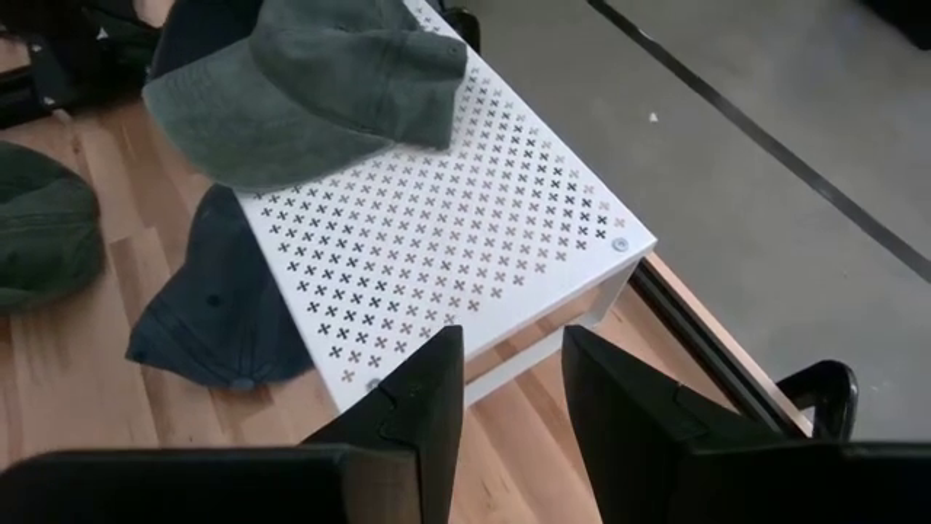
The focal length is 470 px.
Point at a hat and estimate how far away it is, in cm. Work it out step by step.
Location: (330, 88)
Endpoints: (157, 122), (464, 48)
Apparent span = √((464 - 157)² + (122 - 48)²) = 316 px
Real span ≈ 20.3 cm
Depth = focal length × real span / apparent span = 470 × 20.3 / 316 = 30.2 cm
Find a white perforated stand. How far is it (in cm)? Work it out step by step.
Location: (467, 235)
Endpoints: (300, 333), (578, 159)
Apparent span = √((578 - 300)² + (333 - 159)²) = 328 px
Real span ≈ 21.4 cm
Depth = focal length × real span / apparent span = 470 × 21.4 / 328 = 30.7 cm
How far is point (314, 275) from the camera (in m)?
0.284
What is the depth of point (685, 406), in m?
0.066
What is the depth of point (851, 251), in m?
1.448
